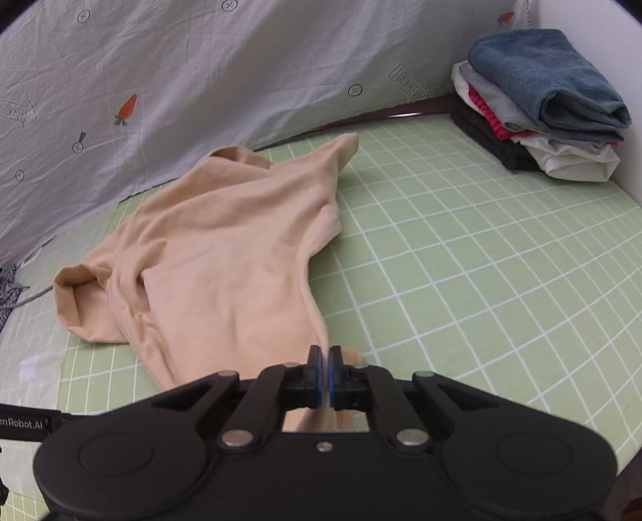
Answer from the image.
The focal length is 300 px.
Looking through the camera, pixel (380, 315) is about 25.8cm away.
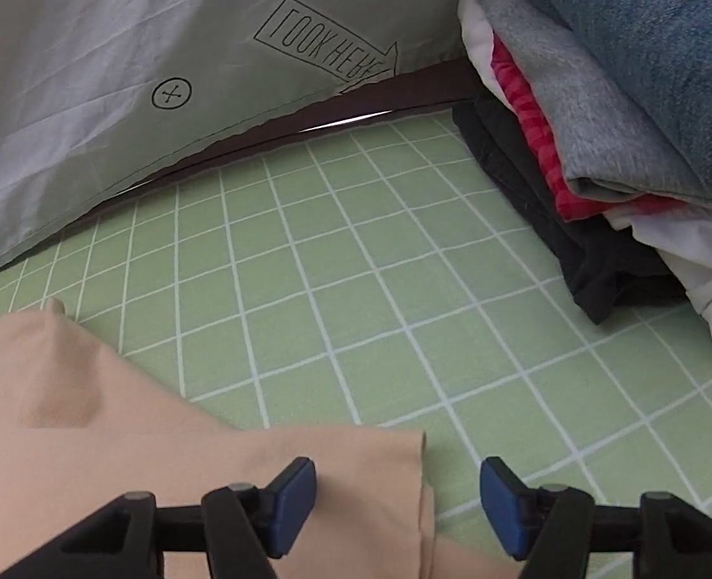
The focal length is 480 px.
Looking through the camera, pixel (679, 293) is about 20.7cm away.
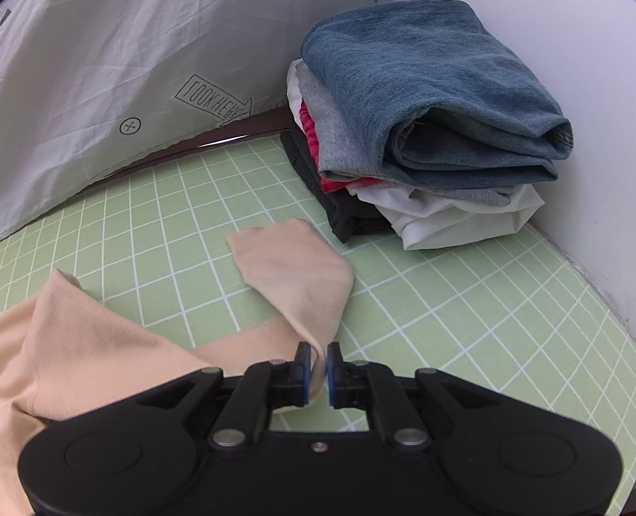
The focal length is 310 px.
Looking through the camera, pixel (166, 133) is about 35.9cm away.
